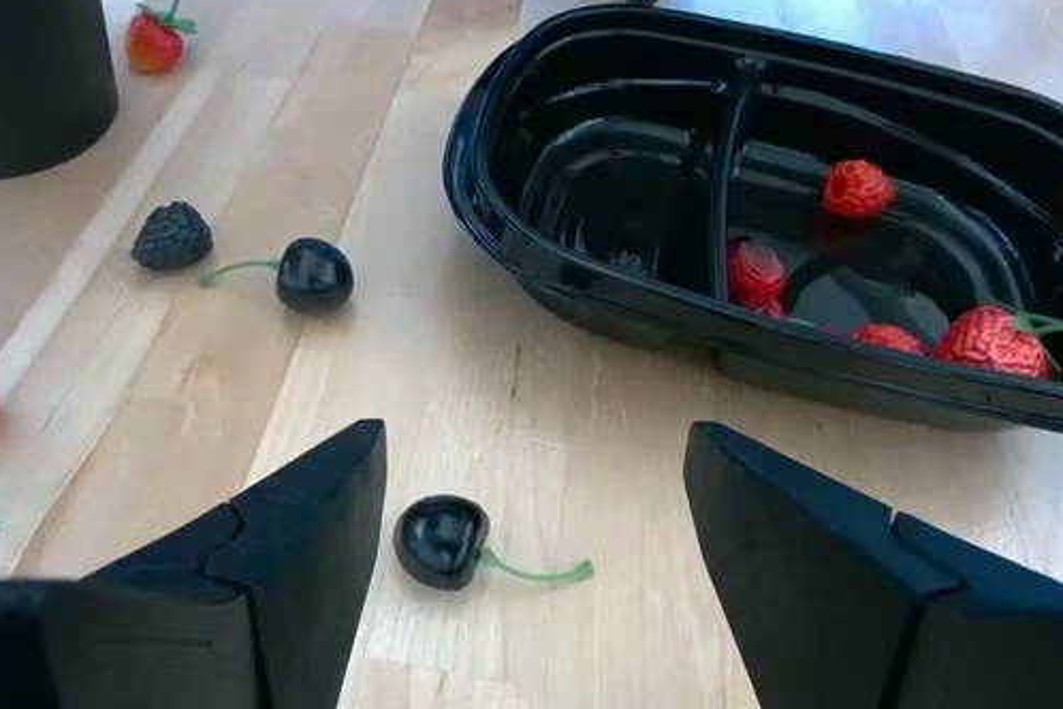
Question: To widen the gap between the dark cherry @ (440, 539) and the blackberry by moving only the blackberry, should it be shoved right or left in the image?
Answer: Left

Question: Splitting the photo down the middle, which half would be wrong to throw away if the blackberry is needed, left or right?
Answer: Left

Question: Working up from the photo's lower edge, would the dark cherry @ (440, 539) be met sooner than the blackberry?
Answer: Yes

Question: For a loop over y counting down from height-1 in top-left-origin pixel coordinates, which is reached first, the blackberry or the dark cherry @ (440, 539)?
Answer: The dark cherry

